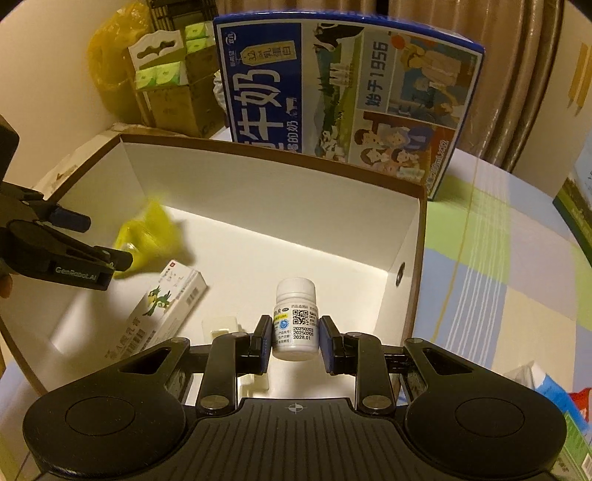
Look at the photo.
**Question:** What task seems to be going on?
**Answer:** Moving a bottle into or out of a box.

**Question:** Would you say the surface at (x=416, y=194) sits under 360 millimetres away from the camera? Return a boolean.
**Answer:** True

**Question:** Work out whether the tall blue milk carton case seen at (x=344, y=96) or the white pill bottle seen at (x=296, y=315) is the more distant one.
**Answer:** The tall blue milk carton case.

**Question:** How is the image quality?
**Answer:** Mostly sharp and evenly lit, with some blur on the yellow item.

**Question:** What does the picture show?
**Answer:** A black gripper holds a small white bottle over an open white box containing a few items, on a checked tablecloth with a blue milk carton case behind it.

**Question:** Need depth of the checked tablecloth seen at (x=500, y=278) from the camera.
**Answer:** 276 millimetres.

